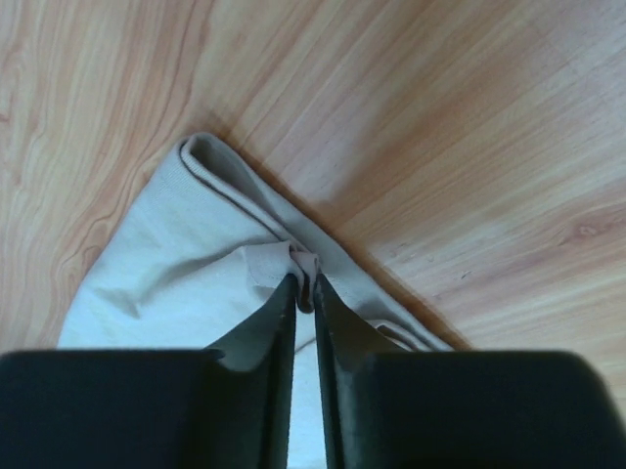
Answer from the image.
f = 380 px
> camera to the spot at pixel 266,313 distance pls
4.1 in
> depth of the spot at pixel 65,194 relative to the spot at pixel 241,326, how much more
3.9 in
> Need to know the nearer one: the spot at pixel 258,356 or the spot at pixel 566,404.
the spot at pixel 566,404
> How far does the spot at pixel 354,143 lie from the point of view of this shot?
4.6 in
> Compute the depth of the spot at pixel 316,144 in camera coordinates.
4.8 in
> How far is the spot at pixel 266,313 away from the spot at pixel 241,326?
0.4 in
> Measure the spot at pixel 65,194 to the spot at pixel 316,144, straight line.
5.8 in
